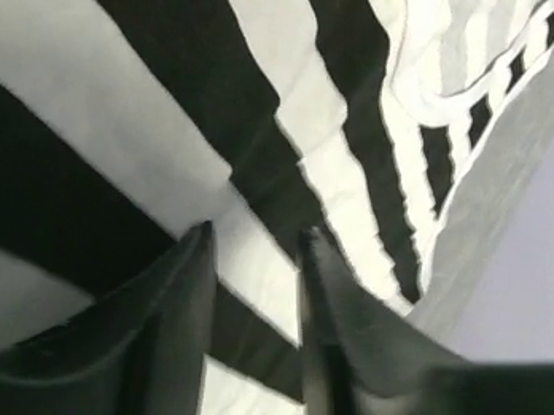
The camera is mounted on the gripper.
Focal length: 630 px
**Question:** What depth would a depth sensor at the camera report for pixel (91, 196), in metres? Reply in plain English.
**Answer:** Estimated at 0.113 m.

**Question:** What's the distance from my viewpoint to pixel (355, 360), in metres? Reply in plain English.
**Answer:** 0.073 m, roughly.

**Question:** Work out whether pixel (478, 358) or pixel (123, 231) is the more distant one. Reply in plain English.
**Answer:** That's pixel (478, 358).

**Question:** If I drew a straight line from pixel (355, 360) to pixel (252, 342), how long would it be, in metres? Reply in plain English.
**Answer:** Approximately 0.137 m.

